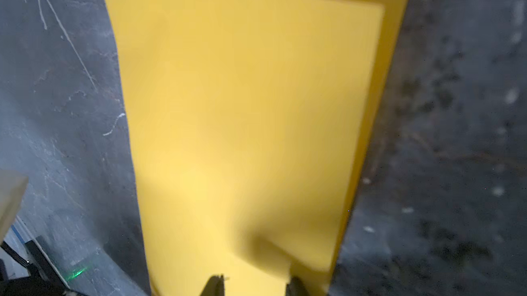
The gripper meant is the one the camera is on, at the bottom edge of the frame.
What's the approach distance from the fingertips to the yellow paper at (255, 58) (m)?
0.012 m

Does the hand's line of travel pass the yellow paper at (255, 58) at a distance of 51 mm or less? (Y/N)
N

